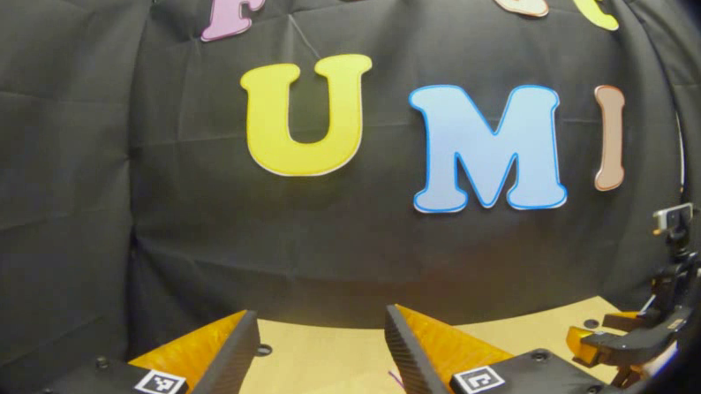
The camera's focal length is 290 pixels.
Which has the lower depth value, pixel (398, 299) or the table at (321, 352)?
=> It's the table at (321, 352).
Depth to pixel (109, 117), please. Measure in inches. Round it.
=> Maybe 25 inches.
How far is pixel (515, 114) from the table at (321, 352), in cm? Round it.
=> 80 centimetres
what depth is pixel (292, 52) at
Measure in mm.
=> Its depth is about 661 millimetres.
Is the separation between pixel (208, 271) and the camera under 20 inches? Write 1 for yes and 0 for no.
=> 0
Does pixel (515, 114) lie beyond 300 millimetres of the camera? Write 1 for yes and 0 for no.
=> 1
